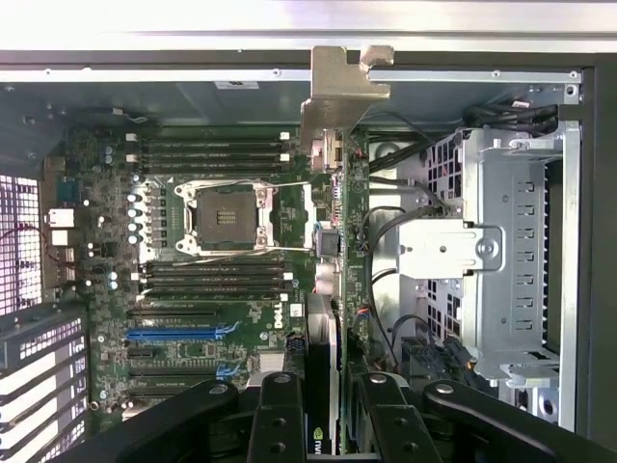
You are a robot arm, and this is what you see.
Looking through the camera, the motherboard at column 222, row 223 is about 14.9 inches away.
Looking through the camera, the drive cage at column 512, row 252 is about 12.1 inches away.
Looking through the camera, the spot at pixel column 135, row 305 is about 15.0 inches away.
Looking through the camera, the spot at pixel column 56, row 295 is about 14.0 inches away.
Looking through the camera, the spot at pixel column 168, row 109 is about 13.1 inches away.
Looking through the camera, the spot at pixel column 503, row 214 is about 12.1 inches away.
